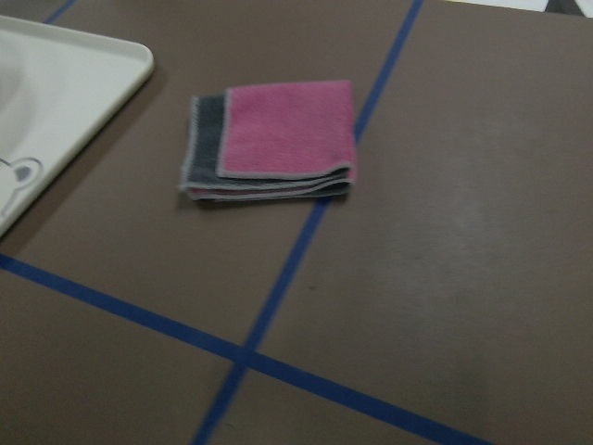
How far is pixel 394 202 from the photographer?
315mm

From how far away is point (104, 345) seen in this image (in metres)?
0.277

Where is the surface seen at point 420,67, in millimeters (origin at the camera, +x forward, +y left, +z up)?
(392, -113, 141)

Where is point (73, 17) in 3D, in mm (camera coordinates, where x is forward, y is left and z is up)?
(494, 259, 236)

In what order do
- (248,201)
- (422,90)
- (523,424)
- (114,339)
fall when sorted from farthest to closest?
(422,90) > (248,201) > (114,339) > (523,424)

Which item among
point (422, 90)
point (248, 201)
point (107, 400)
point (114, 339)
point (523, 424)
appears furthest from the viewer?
point (422, 90)

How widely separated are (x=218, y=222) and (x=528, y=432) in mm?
235

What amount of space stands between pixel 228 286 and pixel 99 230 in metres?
0.116

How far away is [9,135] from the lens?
391 millimetres

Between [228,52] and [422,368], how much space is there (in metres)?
0.344

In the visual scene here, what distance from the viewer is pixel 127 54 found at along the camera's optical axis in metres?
0.437

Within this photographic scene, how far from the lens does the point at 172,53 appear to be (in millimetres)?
440

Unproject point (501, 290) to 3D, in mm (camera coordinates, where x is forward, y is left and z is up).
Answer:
(272, -131, -44)

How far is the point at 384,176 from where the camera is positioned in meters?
0.328

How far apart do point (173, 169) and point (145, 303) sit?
0.384ft

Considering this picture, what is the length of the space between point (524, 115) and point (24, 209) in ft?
1.359

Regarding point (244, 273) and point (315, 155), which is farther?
point (315, 155)

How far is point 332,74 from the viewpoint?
39.8 centimetres

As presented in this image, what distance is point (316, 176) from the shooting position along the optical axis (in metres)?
0.322

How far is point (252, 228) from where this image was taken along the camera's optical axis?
0.314 m

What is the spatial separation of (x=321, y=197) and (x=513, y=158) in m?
0.150

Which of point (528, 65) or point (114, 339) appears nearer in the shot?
point (114, 339)

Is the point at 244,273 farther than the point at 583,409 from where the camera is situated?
Yes
